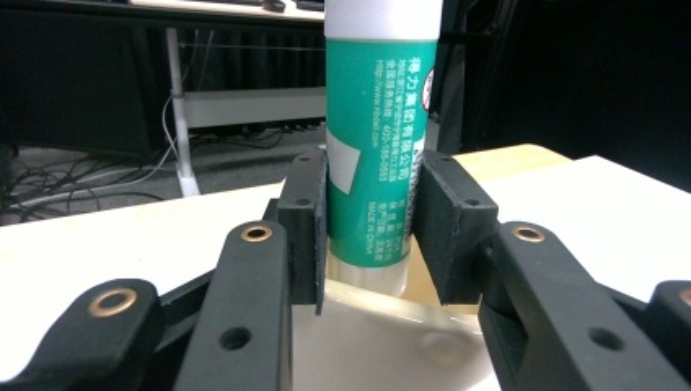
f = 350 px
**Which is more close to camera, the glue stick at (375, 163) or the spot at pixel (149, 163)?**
The glue stick at (375, 163)

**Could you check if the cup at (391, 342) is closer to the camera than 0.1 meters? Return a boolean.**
True

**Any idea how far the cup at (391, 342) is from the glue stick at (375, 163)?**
0.04 meters

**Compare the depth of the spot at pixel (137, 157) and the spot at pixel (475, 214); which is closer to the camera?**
The spot at pixel (475, 214)

